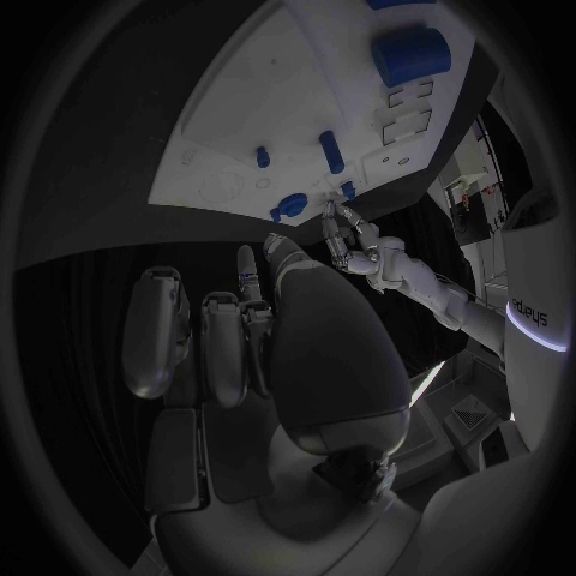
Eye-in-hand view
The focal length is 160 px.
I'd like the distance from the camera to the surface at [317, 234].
0.658 meters.
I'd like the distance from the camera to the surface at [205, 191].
0.188 meters.
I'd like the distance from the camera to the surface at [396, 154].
0.196 meters.
